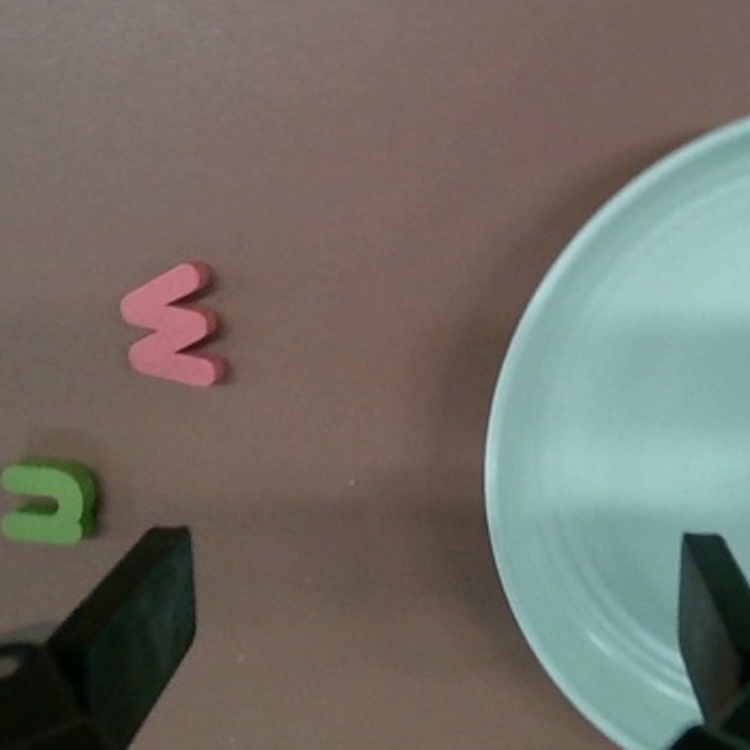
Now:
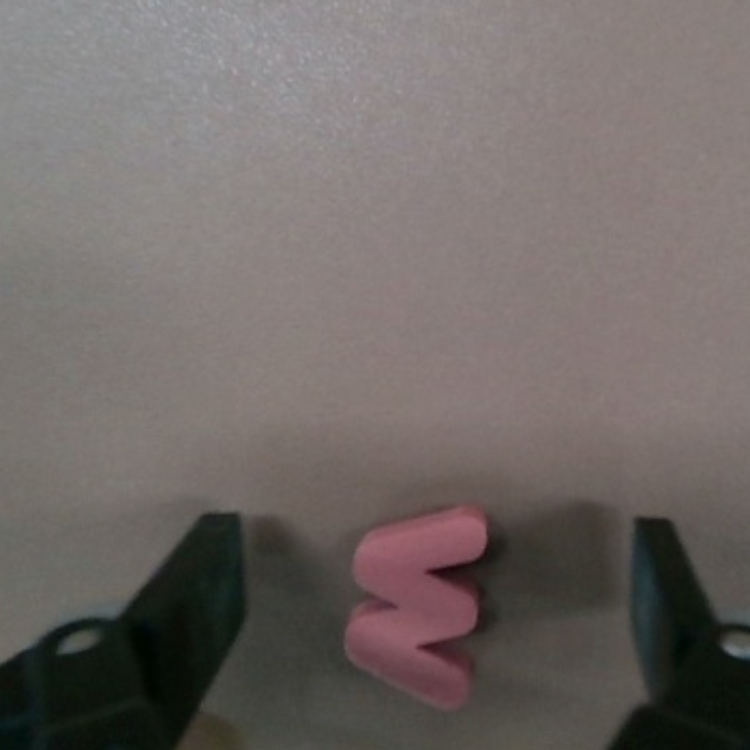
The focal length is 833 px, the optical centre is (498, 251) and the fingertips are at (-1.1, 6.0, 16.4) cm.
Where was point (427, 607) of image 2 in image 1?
[174, 327]
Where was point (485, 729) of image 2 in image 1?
[241, 396]
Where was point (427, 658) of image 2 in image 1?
[184, 358]
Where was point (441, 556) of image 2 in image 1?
[174, 293]
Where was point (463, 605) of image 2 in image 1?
[197, 320]
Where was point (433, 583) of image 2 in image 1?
[174, 311]
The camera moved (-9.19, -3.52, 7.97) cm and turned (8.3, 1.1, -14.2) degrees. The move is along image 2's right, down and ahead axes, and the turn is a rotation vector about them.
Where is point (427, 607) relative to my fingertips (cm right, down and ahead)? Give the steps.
In image 1: (174, 327)
Lens distortion: small
Without the rotation = (174, 327) rotated by (-8.3, -1.1, 14.2) degrees = (126, 364)
Disparity in x = 126 - 427 = -301 px
Pixels from centre = 126 - 498 = -372 px
Depth = (focal length · move right - pixels from centre · move ahead) / disparity = (833 · (-9.19) - (-372) · 7.97) / (-301) = (-7655.27 - (-2964.84)) / (-301) = -4690.43 / (-301) = 15.6 cm
Right of the camera = (x - centre x) · depth / focal length = (427 - 498) · 15.6 / 833 = -1.3 cm
Down from the camera = (y - centre y) · depth / focal length = (607 - 251) · 15.6 / 833 = 6.7 cm
Offset = (right, down, depth) - fingertips = (-1.3, 6.7, 15.6) - (-1.1, 6.0, 16.4) = (-0.2, 0.7, -0.8) cm
Between the fingers? yes
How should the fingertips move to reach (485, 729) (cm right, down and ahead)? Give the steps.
In image 1: (241, 396)
Lens distortion: small
Without the rotation = (241, 396) rotated by (-8.3, -1.1, 14.2) degrees = (171, 451)
Disparity in x = 171 - 485 = -314 px
Pixels from centre = 171 - 498 = -327 px
Depth = (focal length · move right - pixels from centre · move ahead) / disparity = (833 · (-9.19) - (-327) · 7.97) / (-314) = (-7655.27 - (-2606.19)) / (-314) = -5049.08 / (-314) = 16.1 cm
Right of the camera = (x - centre x) · depth / focal length = (485 - 498) · 16.1 / 833 = -0.3 cm
Down from the camera = (y - centre y) · depth / focal length = (729 - 251) · 16.1 / 833 = 9.2 cm
Offset = (right, down, depth) - fingertips = (-0.3, 9.2, 16.1) - (-1.1, 6.0, 16.4) = (0.8, 3.2, -0.3) cm
Between the fingers? no
